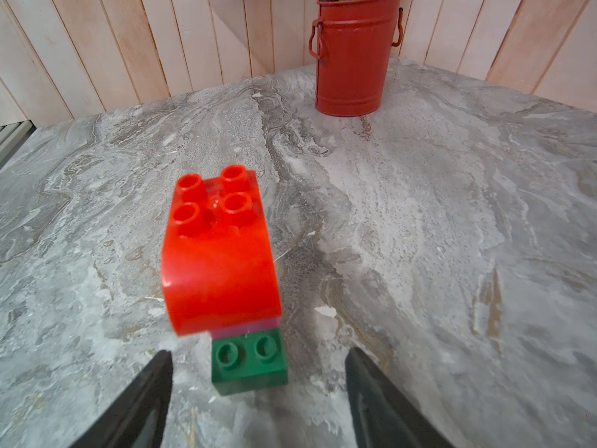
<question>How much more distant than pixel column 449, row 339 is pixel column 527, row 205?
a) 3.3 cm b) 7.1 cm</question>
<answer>b</answer>
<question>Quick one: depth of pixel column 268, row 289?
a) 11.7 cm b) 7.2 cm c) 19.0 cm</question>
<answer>b</answer>
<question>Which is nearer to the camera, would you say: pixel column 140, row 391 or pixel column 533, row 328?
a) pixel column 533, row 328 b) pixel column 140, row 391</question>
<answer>b</answer>
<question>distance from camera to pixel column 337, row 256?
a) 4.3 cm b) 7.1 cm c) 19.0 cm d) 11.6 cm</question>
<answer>c</answer>
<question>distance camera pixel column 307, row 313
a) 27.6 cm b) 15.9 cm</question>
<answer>b</answer>
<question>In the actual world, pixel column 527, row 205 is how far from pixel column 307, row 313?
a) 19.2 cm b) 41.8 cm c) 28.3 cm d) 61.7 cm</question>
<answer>a</answer>
